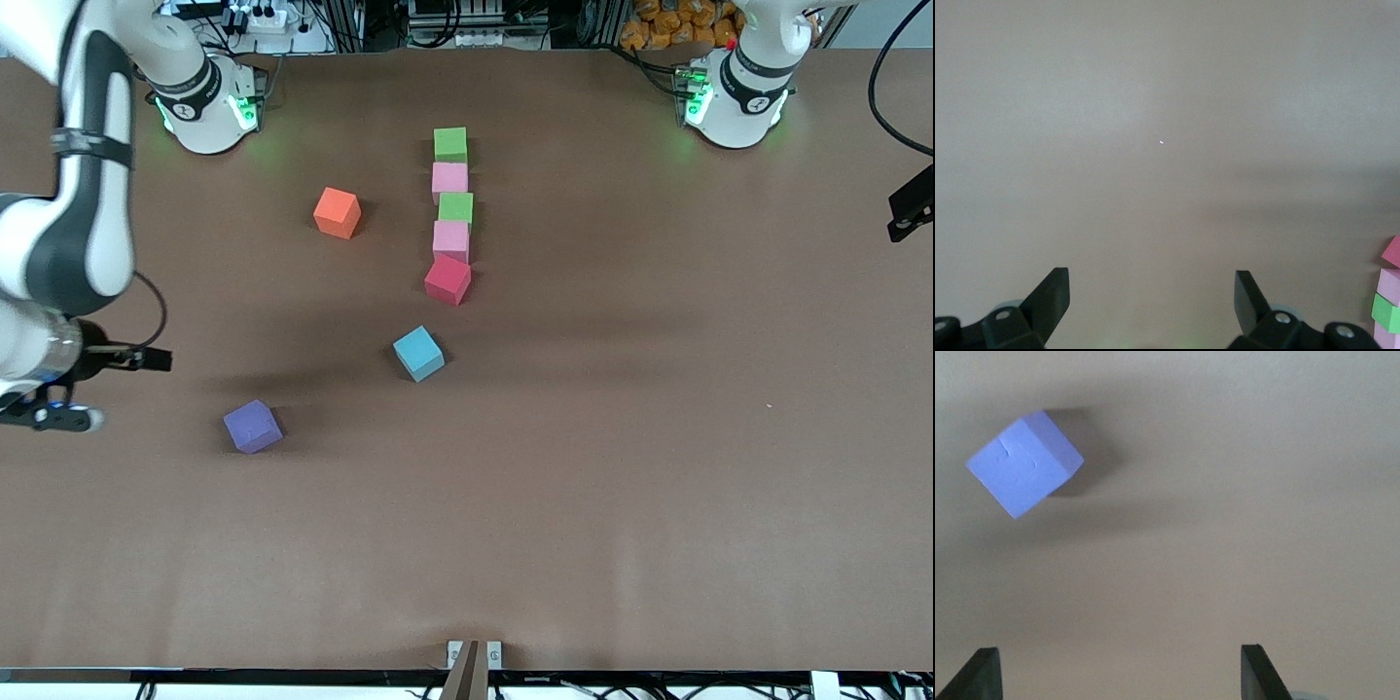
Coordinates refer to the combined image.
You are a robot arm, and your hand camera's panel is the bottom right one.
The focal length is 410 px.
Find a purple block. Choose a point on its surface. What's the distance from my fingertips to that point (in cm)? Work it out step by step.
Where the fingertips would meet: pixel (1122, 650), depth: about 16.4 cm
Purple block: pixel (1027, 464), depth: about 31.6 cm
Forward = object depth - fingertip depth = 31.6 - 16.4 = 15.2 cm
Right of the fingertips: about -8.4 cm
Down from the fingertips: about -8.9 cm
Distance = sqrt(forward^2 + right^2 + down^2) = sqrt(15.2^2 + (-8.4)^2 + (-8.9)^2) = 19.5 cm
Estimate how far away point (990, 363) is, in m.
0.350
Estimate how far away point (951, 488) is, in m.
0.390
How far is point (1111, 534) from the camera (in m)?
0.399
